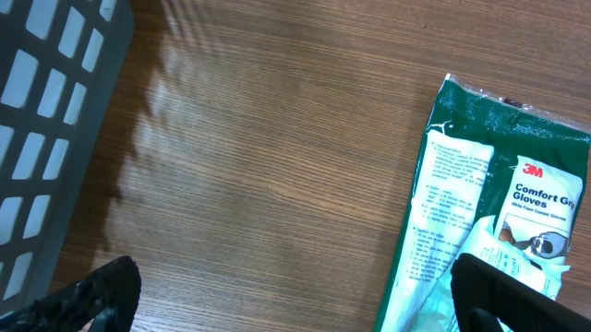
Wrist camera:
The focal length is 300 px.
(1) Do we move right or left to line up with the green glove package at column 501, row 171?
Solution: right
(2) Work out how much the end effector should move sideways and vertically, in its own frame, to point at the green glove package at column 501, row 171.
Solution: 16.0cm right, 3.3cm down
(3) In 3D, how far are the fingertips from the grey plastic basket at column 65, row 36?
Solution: about 18.0cm
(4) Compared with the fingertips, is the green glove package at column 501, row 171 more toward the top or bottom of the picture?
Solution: top
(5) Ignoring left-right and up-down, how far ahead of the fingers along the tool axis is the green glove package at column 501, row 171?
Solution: about 13.6cm
